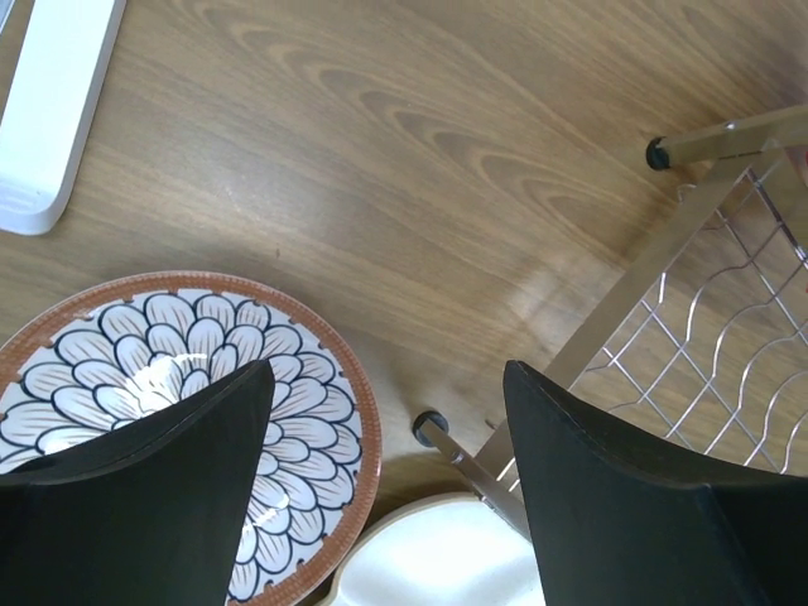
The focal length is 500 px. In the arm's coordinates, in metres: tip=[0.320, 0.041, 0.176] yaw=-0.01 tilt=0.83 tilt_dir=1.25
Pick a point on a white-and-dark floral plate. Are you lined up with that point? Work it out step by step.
White-and-dark floral plate: at (130, 346)
Where the gripper would land if it went straight down: (323, 322)
Gap right in the image ~ -0.100 m
Gap up in the image ~ -0.012 m
Image right, in the arm's axes = (cos(yaw), sin(yaw)) = (cos(-0.01), sin(-0.01)) = (1.000, -0.010)
Image up, in the arm's axes = (-sin(yaw), cos(yaw)) = (0.010, 1.000)
Move = gap right * image right + gap up * image up = -0.100 * (1.000, -0.010) + (-0.012) * (0.010, 1.000) = (-0.100, -0.011) m
New position = tip + move = (0.320, 0.041) + (-0.100, -0.011) = (0.220, 0.030) m
Distance to move = sqrt((-0.100)**2 + (-0.011)**2) = 0.101 m
Lined up (within 0.02 m)? 0.101 >= 0.02, so no
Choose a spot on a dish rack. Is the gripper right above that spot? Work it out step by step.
Dish rack: at (691, 350)
Where the gripper would land if it went straight down: (323, 322)
Gap right in the image ~ 0.302 m
Gap up in the image ~ -0.040 m
Image right, in the arm's axes = (cos(yaw), sin(yaw)) = (cos(-0.01), sin(-0.01)) = (1.000, -0.010)
Image up, in the arm's axes = (-sin(yaw), cos(yaw)) = (0.010, 1.000)
Move = gap right * image right + gap up * image up = 0.302 * (1.000, -0.010) + (-0.040) * (0.010, 1.000) = (0.302, -0.043) m
New position = tip + move = (0.320, 0.041) + (0.302, -0.043) = (0.622, -0.002) m
Distance to move = sqrt(0.302**2 + (-0.043)**2) = 0.305 m
Lined up (within 0.02 m)? 0.305 >= 0.02, so no
